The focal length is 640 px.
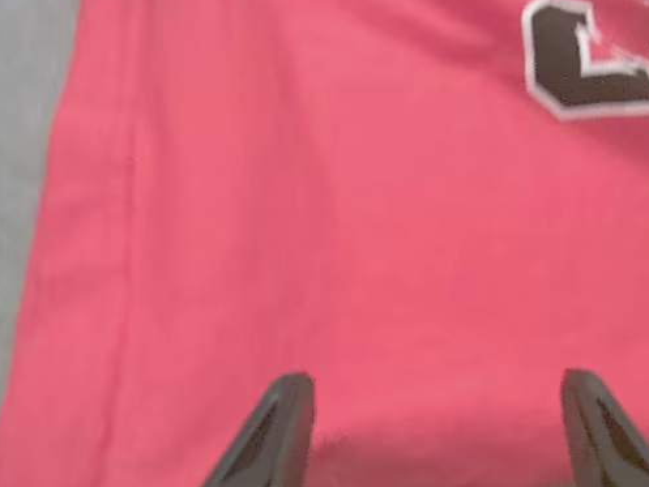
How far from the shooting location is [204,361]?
0.425ft

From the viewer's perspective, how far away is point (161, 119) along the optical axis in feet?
0.540

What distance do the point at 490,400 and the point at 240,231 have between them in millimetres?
66

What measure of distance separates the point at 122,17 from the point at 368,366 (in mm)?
113

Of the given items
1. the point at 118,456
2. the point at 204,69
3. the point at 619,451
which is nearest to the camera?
the point at 619,451

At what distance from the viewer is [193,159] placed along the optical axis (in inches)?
6.19

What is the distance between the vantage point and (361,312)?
150 mm

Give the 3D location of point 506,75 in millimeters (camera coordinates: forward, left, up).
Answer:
(206, -58, 53)

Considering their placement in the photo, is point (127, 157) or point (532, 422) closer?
point (532, 422)

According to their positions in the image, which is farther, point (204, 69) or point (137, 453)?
point (204, 69)

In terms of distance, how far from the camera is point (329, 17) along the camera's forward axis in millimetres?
210

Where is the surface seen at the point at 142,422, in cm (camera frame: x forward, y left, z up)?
(12.1, 3.3, -3.3)

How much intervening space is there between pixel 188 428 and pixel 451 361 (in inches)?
2.37

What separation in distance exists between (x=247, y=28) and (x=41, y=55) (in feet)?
0.168

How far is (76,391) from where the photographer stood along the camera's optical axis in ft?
0.410

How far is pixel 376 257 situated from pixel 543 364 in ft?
0.161

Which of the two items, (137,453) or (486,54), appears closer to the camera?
(137,453)

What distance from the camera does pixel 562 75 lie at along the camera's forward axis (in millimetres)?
201

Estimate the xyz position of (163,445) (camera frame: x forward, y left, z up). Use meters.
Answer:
(0.118, 0.029, -0.037)

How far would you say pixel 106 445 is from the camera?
11.8 centimetres

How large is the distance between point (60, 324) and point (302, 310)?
48 mm

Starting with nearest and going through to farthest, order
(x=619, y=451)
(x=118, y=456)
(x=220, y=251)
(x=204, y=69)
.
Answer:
(x=619, y=451) → (x=118, y=456) → (x=220, y=251) → (x=204, y=69)

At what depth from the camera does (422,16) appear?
21.1cm
